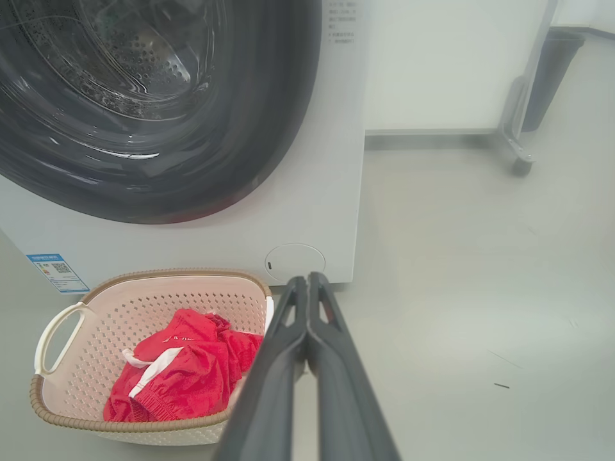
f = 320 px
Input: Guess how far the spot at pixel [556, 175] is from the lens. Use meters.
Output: Approximately 0.843 m.
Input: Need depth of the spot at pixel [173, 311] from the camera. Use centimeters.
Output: Roughly 50.7 cm from the viewpoint.
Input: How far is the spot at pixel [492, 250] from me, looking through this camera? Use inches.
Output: I'd estimate 26.0 in.
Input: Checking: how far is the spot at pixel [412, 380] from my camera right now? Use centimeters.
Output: 46.6 cm or so.
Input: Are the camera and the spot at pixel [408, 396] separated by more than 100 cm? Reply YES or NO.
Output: NO.
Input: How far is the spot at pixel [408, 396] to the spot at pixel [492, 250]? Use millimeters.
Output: Somewhere around 377 mm.
